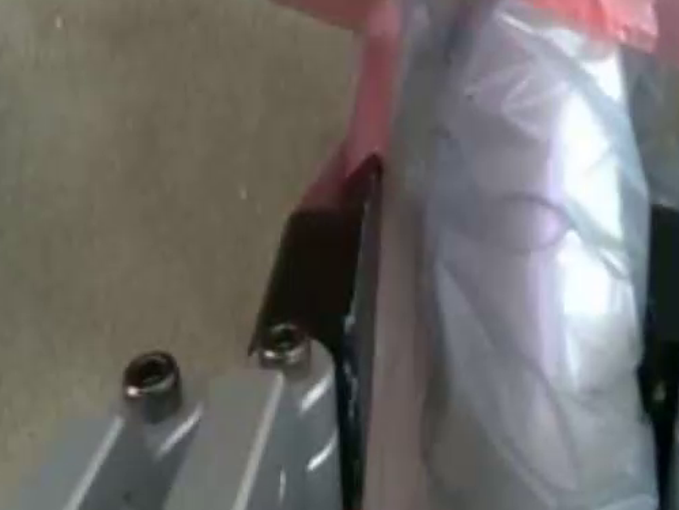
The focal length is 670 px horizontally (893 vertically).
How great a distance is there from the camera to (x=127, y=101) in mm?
345

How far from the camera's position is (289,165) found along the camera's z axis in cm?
35.3

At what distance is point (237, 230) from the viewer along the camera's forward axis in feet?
1.128

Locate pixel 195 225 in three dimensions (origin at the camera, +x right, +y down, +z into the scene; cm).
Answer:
(-7.1, -1.2, 34.1)

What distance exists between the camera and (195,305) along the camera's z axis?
0.334 metres

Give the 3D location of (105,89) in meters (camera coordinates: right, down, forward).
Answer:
(-0.116, -0.063, 0.344)

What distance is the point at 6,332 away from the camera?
323mm

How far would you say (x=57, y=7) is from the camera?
0.346 meters

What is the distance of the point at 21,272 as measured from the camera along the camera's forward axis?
0.327 metres

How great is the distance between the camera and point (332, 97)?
0.361m

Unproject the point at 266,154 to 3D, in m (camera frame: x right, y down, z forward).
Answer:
(-0.037, -0.040, 0.352)

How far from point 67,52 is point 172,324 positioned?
0.116m

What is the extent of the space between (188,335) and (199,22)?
0.123 m

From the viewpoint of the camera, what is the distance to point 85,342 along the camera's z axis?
326mm

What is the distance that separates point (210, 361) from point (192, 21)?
0.438ft
